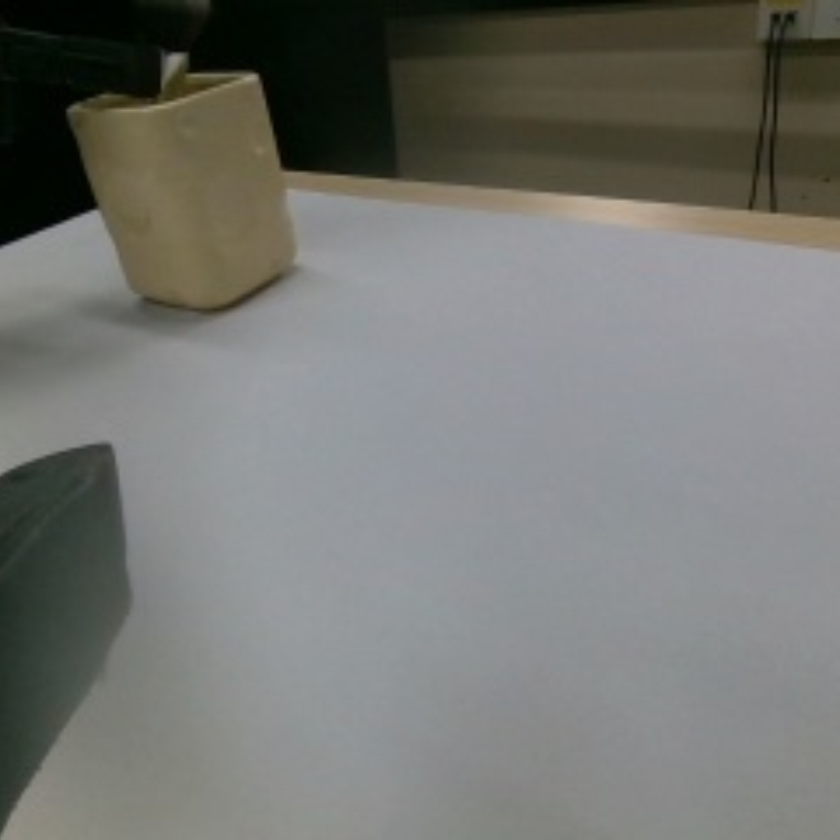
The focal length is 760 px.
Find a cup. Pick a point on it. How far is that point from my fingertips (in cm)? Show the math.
Where the fingertips would meet: pixel (482, 463), depth ≈ 11.2 cm
Cup: pixel (180, 152), depth ≈ 36.6 cm
Forward = object depth - fingertip depth = 36.6 - 11.2 = 25.4 cm
Right of the fingertips ≈ -12.6 cm
Down from the fingertips ≈ -13.5 cm
Straight-line distance = √(forward² + right² + down²) = √(25.4² + (-12.6)² + (-13.5)²) = 31.4 cm
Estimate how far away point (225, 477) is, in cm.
28.3
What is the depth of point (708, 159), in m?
1.395
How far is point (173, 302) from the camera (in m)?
0.421
